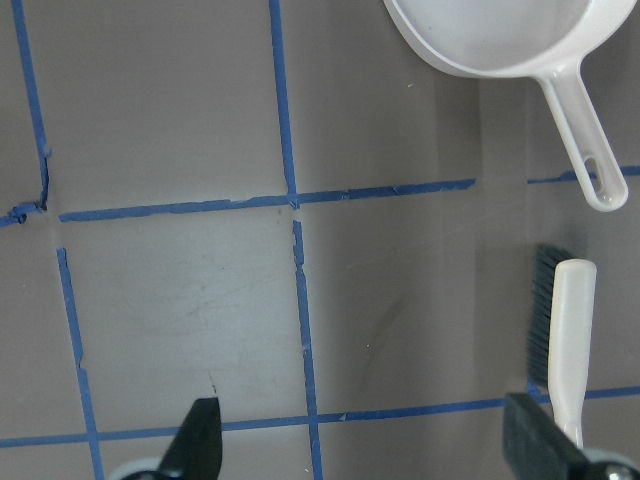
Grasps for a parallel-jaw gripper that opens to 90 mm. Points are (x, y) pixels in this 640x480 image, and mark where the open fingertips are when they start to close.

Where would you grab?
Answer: [[518, 338], [595, 344]]

